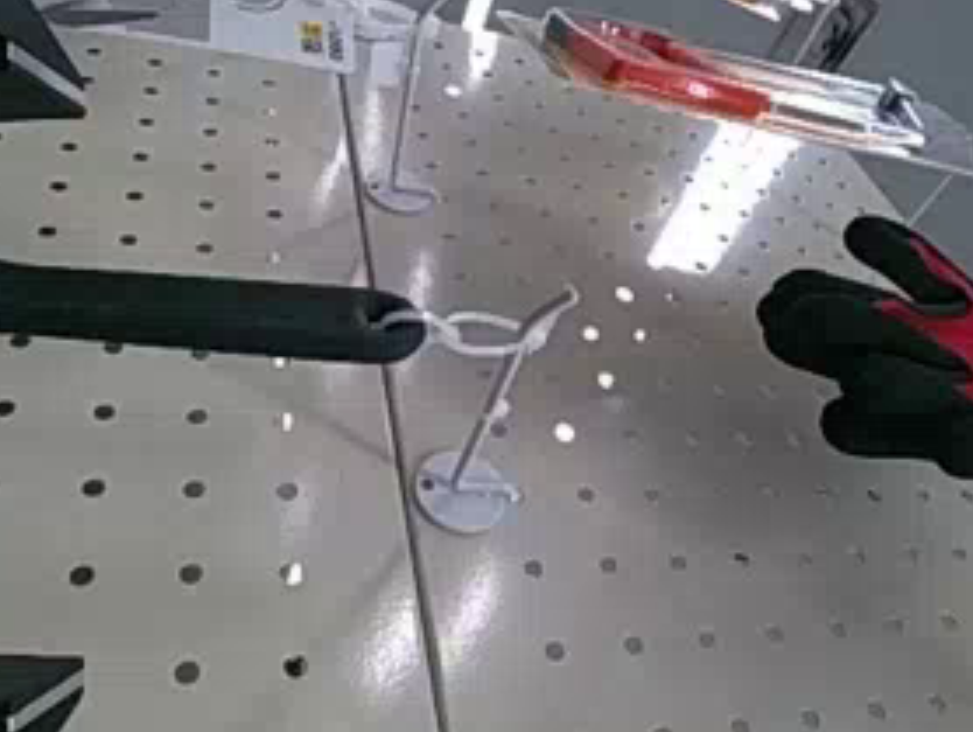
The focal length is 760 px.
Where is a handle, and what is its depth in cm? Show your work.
Pixel: (162, 309)
Endpoints: (186, 349), (194, 276)
Size in the image = sqrt((194 - 186)**2 + (349 - 276)**2) = 73 px
Actual size ~ 1.7 cm
Depth = focal length * actual size / size in the image = 760 * 1.7 / 73 = 17.7 cm
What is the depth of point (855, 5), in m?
1.749
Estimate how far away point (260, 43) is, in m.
0.273
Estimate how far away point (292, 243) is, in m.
0.328
